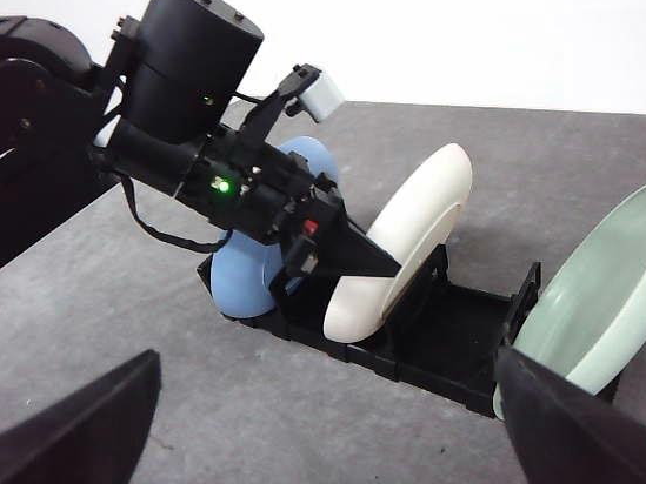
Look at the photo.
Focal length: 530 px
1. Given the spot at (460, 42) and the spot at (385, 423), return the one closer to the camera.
The spot at (385, 423) is closer to the camera.
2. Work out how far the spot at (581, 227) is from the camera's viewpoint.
It's roughly 558 mm from the lens.
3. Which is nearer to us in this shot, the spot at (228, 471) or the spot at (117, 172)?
The spot at (117, 172) is closer to the camera.
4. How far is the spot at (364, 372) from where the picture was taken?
Looks like 498 mm.
